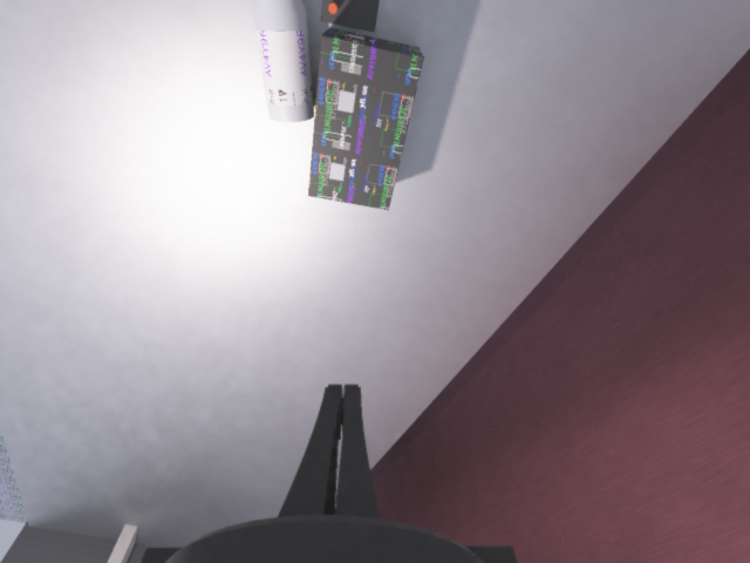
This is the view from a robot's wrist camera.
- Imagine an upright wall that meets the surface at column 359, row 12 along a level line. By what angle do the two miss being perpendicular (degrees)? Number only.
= 0
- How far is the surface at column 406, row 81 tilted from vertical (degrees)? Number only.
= 90
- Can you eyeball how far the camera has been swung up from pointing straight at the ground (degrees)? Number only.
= 38
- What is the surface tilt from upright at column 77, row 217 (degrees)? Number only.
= 90
